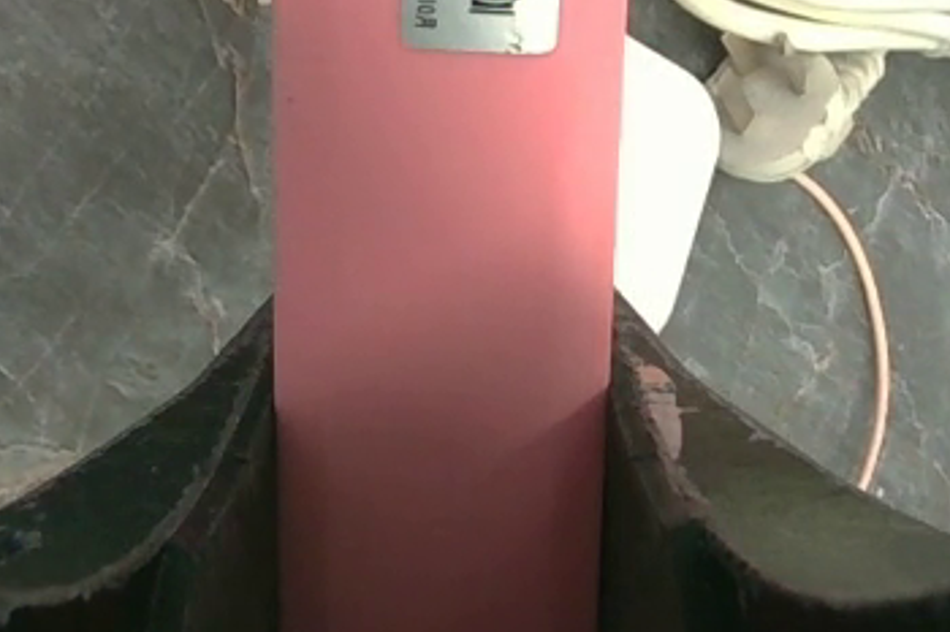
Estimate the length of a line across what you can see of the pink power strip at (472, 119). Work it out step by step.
True size ≈ 2.9 cm
Edges: (278, 118), (617, 121)
Size in pixels = √((617 − 278)² + (121 − 118)²) = 339 px
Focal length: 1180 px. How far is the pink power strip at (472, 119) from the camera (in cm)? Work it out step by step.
Distance = focal length × true size ÷ size in pixels = 1180 × 2.9 ÷ 339 = 10.1 cm
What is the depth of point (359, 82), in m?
0.100
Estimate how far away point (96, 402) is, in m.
0.206
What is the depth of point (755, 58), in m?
0.276
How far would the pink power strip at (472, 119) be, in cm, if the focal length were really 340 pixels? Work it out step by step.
Distance = focal length × true size ÷ size in pixels = 340 × 2.9 ÷ 339 = 2.9 cm
